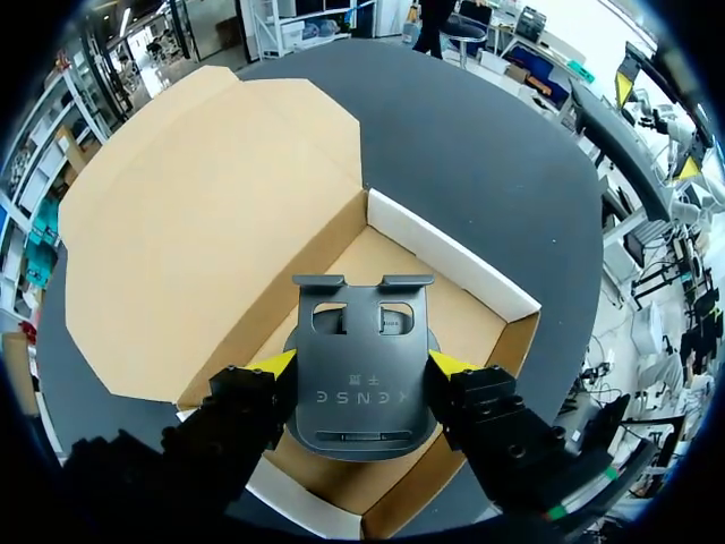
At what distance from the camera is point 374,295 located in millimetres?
97

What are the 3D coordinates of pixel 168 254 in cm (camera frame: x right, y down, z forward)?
(-10.8, -0.7, 9.9)

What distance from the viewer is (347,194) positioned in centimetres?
14.4

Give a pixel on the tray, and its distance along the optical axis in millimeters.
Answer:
(448, 253), 144 millimeters

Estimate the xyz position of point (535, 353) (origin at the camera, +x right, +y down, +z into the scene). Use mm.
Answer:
(139, 71, 150)

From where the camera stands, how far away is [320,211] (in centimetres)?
13.7

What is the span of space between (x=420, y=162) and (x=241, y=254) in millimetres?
184

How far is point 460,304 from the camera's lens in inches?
6.38

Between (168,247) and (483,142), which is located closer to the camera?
(168,247)

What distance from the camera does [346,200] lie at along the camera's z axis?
5.66 inches

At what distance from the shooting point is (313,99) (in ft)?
0.459

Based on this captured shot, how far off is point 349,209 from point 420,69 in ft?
1.292

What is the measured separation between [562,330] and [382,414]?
0.620 feet

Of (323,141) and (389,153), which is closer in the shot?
(323,141)

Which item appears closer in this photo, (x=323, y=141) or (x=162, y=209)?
(x=162, y=209)

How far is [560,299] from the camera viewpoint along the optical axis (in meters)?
0.168

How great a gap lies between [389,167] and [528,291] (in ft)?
0.556

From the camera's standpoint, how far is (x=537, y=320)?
0.120 meters
